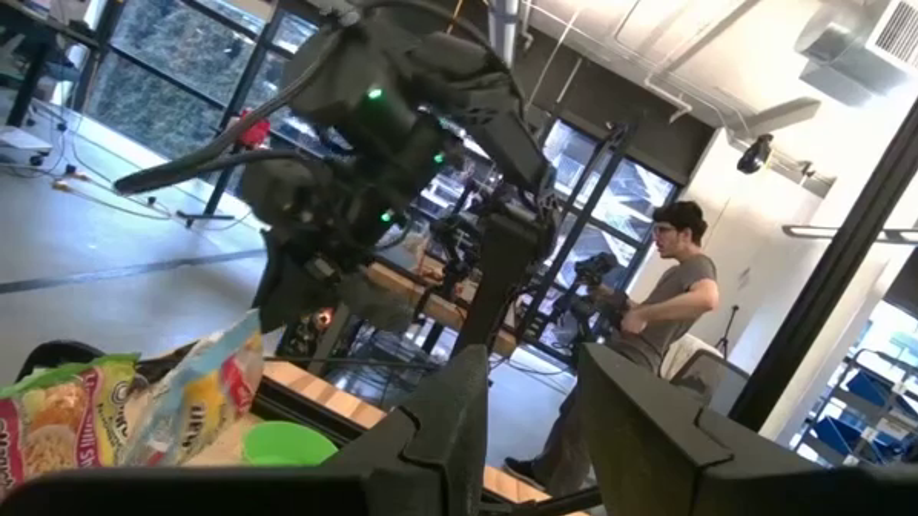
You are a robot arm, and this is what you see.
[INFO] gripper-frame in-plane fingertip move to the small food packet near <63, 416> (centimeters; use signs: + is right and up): (-33.9, -16.9)
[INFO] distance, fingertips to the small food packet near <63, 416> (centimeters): 43.7
